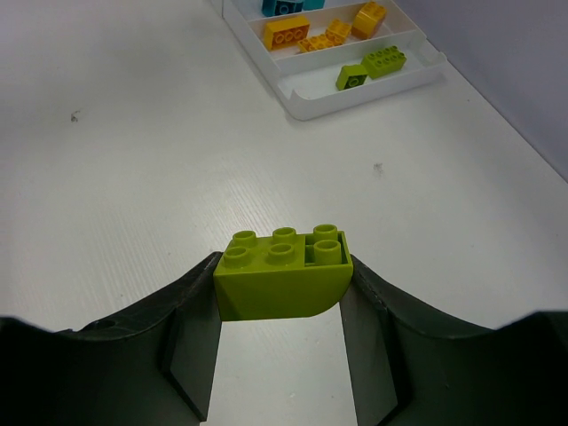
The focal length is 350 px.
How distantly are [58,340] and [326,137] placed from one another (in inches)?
16.55

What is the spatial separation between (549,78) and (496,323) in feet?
1.193

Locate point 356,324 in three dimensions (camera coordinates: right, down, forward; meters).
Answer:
(0.024, 0.036, 0.111)

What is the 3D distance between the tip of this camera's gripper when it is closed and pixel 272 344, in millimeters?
186

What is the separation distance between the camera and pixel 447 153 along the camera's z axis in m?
0.466

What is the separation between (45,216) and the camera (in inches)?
12.81

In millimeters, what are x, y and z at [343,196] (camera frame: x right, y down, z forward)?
(71, -17, 400)

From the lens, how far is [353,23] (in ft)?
1.748

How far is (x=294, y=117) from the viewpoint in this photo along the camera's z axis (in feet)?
1.453

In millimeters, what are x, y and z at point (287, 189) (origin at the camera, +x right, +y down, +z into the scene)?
(7, -25, 391)

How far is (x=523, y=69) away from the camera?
20.10 inches

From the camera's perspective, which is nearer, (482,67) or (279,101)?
(279,101)

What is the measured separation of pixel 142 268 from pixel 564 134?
0.586 meters

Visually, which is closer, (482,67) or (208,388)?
(208,388)

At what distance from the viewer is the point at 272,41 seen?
477 millimetres

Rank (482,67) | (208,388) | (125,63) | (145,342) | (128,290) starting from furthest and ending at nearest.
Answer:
(482,67)
(125,63)
(128,290)
(208,388)
(145,342)

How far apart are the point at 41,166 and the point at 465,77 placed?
25.03 inches

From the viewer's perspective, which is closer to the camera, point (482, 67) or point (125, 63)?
point (125, 63)

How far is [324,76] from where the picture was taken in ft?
1.610

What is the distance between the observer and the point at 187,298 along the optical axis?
94 mm

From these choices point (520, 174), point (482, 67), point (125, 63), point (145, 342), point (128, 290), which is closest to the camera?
point (145, 342)

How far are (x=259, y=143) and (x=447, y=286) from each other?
0.859 feet

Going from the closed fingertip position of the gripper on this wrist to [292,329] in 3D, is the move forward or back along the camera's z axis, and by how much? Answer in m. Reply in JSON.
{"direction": "forward", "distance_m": 0.168}

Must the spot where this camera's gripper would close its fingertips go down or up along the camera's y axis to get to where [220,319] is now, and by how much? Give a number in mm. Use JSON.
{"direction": "down", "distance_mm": 20}

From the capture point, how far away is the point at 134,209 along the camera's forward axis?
1.133 ft

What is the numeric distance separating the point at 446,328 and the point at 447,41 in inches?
26.06

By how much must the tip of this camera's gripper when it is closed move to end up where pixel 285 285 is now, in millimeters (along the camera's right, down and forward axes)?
(1, 4, -31)
